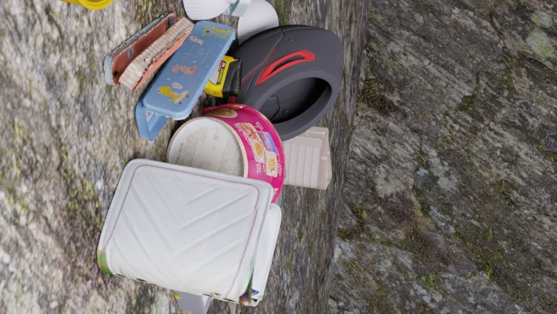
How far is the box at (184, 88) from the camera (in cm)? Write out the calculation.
Edge pixels: (220, 23), (143, 139)
Real span ≈ 19.1 cm
Span in the image = √((220 - 143)² + (139 - 23)²) = 139 px
Focal length ≈ 690 px
Depth = focal length × real span / span in the image = 690 × 19.1 / 139 = 94.8 cm
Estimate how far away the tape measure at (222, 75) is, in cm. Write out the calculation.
Edge pixels: (226, 55), (226, 97)
Real span ≈ 6.6 cm
Span in the image = 97 - 55 = 42 px
Depth = focal length × real span / span in the image = 690 × 6.6 / 42 = 108.4 cm
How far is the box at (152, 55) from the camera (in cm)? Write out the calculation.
Edge pixels: (110, 84), (184, 17)
Real span ≈ 12.4 cm
Span in the image = √((184 - 110)² + (84 - 17)²) = 100 px
Depth = focal length × real span / span in the image = 690 × 12.4 / 100 = 85.6 cm
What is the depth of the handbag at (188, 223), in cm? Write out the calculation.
Edge pixels: (105, 216), (274, 250)
Real span ≈ 21.0 cm
Span in the image = √((274 - 105)² + (250 - 216)²) = 172 px
Depth = focal length × real span / span in the image = 690 × 21.0 / 172 = 84.2 cm
